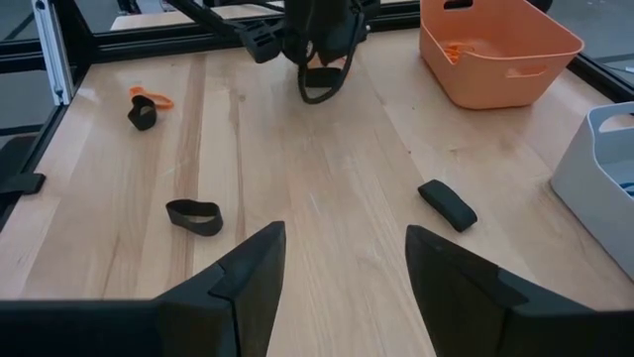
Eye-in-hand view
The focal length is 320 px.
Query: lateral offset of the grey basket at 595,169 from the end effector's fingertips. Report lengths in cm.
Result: Roughly 22.4 cm to the right for the grey basket at 595,169.
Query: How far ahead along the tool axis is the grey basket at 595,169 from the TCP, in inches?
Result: Roughly 6.4 in.
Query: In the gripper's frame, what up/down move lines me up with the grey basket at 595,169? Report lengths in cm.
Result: The up/down move of the end effector in its own frame that lines it up with the grey basket at 595,169 is 3.1 cm down.
